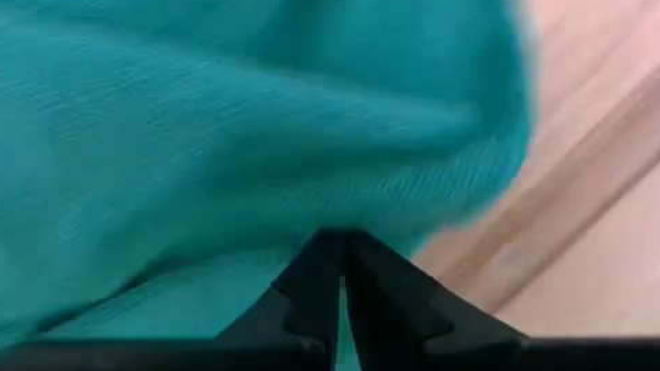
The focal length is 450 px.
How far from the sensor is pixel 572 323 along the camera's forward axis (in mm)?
121

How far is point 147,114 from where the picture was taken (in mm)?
93

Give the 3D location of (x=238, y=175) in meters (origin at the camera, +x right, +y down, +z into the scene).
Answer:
(-0.021, -0.002, 0.099)

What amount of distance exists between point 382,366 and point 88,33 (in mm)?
90

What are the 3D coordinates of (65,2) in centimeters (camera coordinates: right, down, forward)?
(-5.7, -4.0, 9.2)

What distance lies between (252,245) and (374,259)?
0.114ft

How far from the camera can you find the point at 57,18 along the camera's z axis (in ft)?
0.304

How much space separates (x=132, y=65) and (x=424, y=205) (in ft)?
0.232

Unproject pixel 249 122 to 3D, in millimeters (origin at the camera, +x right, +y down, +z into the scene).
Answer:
(-17, -13, 93)

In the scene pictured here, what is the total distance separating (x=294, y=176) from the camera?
4.01 inches

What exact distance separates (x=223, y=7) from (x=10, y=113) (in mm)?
52

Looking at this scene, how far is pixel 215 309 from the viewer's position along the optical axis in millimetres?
105

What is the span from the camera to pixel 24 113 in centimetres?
9.3

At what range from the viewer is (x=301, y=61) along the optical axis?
0.341ft

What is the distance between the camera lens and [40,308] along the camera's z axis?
0.103 meters

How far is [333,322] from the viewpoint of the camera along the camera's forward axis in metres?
0.064

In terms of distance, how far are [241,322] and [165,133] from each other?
50mm

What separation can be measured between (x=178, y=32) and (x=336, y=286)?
0.066 meters
